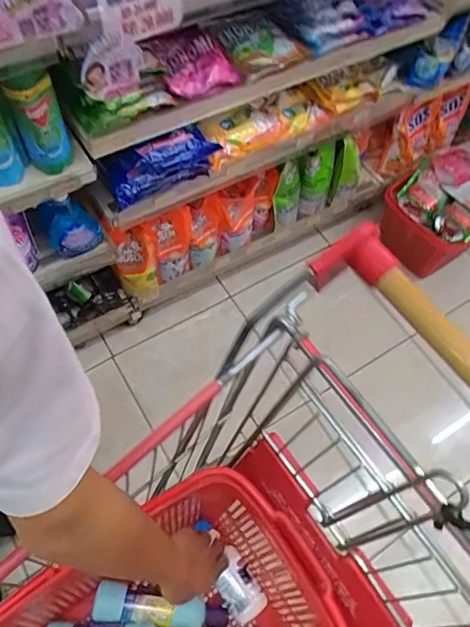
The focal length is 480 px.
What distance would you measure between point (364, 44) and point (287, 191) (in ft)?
1.39

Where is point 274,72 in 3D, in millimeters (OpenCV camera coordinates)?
(85, -522, 1039)

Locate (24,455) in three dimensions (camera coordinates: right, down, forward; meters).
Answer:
(-0.127, 0.086, 0.296)

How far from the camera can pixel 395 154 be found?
1.65 m

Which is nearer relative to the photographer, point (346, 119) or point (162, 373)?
point (346, 119)

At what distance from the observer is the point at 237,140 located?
3.776 feet

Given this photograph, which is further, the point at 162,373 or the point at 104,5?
the point at 162,373

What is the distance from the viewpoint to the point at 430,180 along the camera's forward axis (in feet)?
5.28

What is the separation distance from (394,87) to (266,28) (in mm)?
586

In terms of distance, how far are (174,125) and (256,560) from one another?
2.648 ft

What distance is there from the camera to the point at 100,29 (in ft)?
2.31

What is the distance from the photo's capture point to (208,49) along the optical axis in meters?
1.02

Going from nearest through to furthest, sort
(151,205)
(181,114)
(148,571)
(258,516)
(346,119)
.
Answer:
(148,571) < (258,516) < (181,114) < (151,205) < (346,119)

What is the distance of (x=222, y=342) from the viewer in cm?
154.0

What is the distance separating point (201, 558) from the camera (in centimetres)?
60.5

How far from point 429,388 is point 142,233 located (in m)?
1.05

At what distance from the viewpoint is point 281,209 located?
4.817ft

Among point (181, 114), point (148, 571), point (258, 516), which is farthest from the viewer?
point (181, 114)

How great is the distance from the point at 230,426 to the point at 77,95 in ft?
2.18

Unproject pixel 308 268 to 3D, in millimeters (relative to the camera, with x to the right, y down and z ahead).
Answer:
(67, -42, 441)

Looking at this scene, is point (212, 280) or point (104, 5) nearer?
point (104, 5)

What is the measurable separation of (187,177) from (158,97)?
0.646 ft

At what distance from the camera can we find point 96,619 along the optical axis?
2.261 ft
